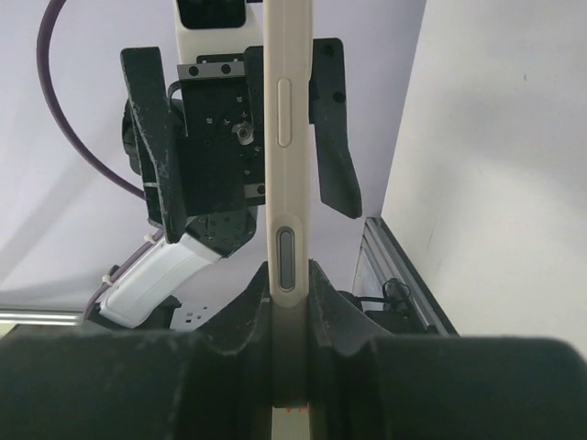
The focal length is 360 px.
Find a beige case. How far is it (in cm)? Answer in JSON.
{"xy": [288, 17], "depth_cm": 9.1}
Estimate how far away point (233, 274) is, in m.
0.822
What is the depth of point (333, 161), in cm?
18.5
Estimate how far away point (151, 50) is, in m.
0.202
